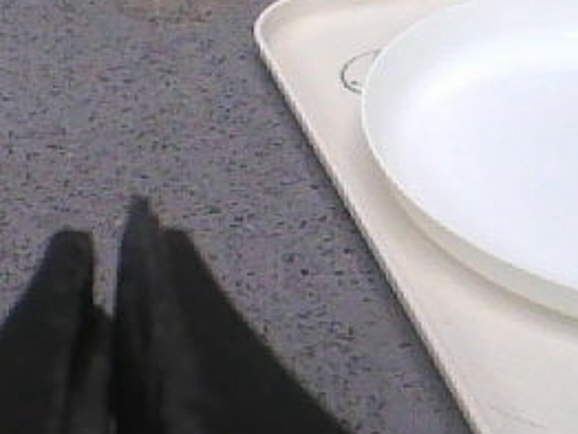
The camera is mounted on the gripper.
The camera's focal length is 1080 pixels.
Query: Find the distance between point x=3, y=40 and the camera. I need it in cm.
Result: Approximately 47.1 centimetres.
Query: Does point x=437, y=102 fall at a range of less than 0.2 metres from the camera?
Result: No.
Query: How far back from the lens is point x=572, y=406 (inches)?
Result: Approximately 12.4 inches.
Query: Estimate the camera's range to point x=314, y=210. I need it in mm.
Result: Approximately 379 millimetres.
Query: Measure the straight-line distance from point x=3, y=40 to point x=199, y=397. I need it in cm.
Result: Approximately 41.4 centimetres.
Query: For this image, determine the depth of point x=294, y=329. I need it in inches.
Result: Approximately 13.2 inches.
